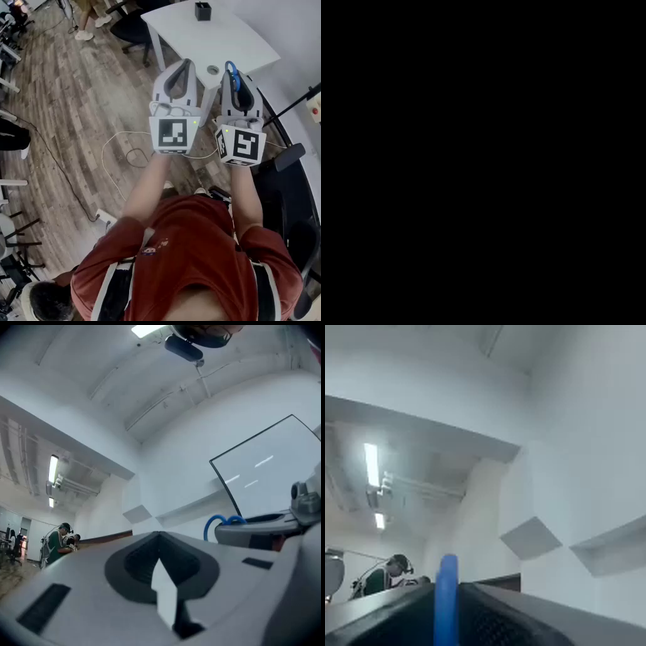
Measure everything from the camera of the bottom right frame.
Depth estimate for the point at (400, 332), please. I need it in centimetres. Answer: Approximately 157.1 cm.
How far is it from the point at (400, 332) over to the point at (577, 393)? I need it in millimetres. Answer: Approximately 1606 mm.
